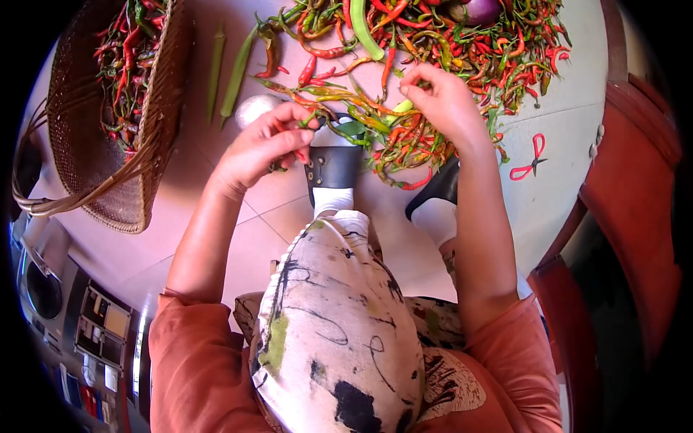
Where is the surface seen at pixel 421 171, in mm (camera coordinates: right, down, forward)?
(159, -95, 471)

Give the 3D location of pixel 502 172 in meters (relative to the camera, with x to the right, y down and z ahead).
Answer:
(0.412, -0.112, 0.489)

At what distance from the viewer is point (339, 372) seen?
0.308ft

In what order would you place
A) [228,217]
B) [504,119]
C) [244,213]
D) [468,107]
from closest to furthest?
1. [468,107]
2. [228,217]
3. [504,119]
4. [244,213]

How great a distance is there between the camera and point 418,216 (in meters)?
0.507

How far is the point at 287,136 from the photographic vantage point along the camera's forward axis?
215 millimetres

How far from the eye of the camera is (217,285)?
259mm

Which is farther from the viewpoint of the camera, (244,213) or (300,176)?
(244,213)

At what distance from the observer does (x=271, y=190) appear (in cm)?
46.6

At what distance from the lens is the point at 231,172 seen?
0.219 metres

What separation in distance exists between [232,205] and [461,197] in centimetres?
27.7

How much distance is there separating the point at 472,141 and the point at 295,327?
23.5 centimetres

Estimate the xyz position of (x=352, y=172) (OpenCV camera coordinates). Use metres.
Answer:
(0.005, -0.073, 0.388)

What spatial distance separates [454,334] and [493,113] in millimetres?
441

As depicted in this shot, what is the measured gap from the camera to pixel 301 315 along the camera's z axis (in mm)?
127

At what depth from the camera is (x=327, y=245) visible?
201 mm

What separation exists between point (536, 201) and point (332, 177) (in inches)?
28.95

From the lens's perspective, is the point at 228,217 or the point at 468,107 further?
the point at 228,217

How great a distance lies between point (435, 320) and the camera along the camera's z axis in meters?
0.346

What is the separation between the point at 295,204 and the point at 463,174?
15.31 inches

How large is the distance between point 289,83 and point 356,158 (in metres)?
0.175

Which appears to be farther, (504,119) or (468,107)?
(504,119)

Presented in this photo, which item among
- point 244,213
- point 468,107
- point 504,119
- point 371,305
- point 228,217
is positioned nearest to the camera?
point 371,305
